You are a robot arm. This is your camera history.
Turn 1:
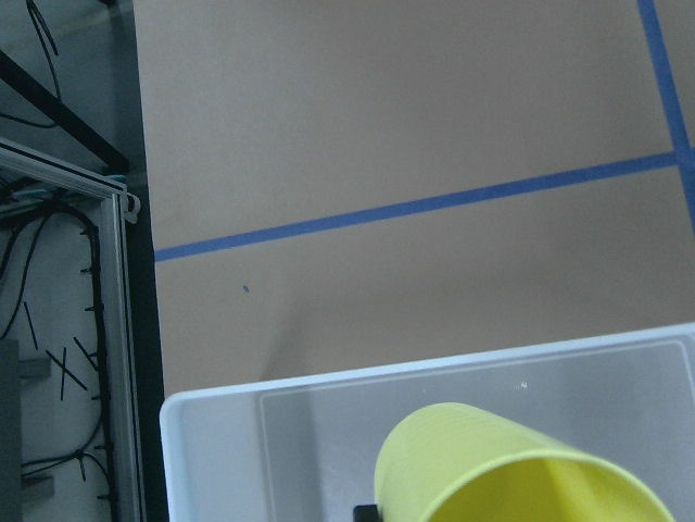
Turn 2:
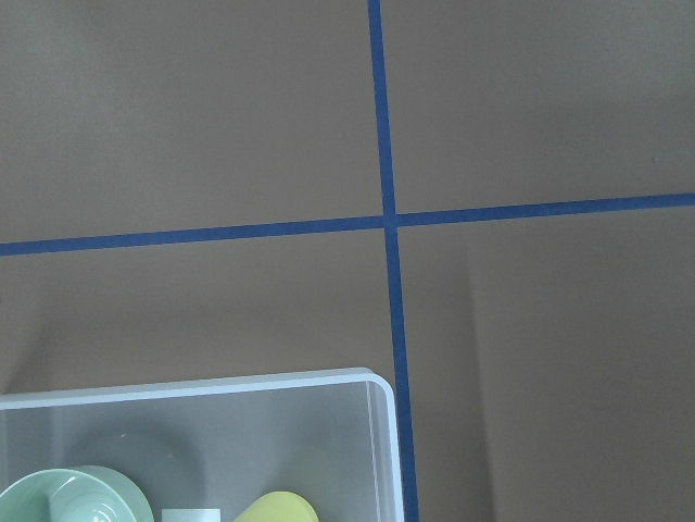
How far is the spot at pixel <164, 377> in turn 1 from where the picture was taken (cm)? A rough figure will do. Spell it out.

Forty-one centimetres

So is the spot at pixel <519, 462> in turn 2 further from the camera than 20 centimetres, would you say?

Yes

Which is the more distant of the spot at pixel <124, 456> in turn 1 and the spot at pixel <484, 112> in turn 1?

The spot at pixel <124, 456> in turn 1

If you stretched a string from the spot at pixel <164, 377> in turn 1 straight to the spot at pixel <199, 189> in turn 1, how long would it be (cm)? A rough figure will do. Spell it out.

Sixteen centimetres

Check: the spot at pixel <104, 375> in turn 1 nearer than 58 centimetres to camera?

No

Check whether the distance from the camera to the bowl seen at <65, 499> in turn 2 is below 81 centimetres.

Yes

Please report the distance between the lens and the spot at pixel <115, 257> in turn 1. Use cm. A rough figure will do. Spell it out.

One hundred twenty-nine centimetres

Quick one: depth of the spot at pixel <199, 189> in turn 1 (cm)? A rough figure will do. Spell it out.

Forty-two centimetres

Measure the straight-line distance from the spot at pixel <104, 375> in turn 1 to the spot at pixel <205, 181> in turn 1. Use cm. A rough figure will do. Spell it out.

One hundred four centimetres

